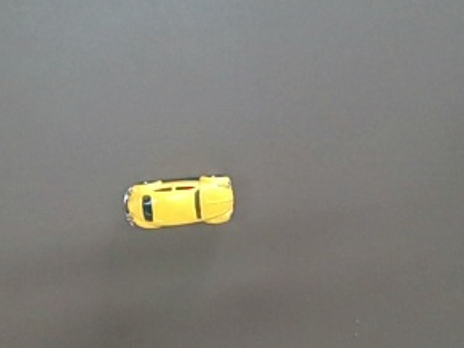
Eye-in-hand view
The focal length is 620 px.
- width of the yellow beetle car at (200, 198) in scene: 4.5 centimetres
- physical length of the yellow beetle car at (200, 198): 10.8 centimetres
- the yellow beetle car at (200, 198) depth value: 60.5 centimetres
